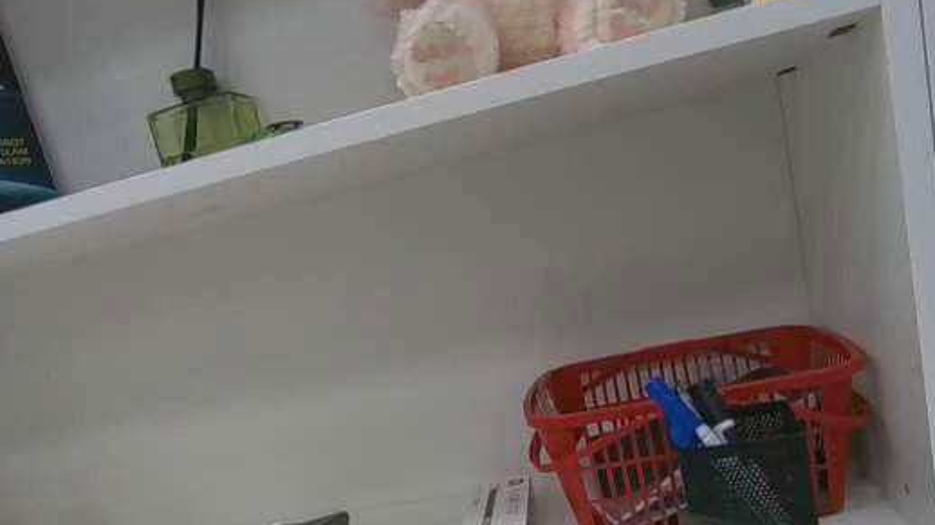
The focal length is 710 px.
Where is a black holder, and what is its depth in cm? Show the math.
Location: (748, 488)
Endpoints: (684, 496), (809, 479)
Span in pixels = √((809 − 684)² + (496 − 479)²) = 126 px
Actual span ≈ 6.9 cm
Depth = focal length × actual span ÷ span in pixels = 710 × 6.9 ÷ 126 = 38.9 cm
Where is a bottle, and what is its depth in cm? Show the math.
Location: (213, 119)
Endpoints: (151, 125), (248, 97)
Span in pixels = √((248 − 151)² + (125 − 97)²) = 101 px
Actual span ≈ 9.3 cm
Depth = focal length × actual span ÷ span in pixels = 710 × 9.3 ÷ 101 = 65.4 cm
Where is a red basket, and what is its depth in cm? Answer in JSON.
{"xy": [603, 435], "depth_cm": 50.2}
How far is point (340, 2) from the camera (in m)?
0.63
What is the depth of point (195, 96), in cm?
64.1
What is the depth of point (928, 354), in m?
0.40
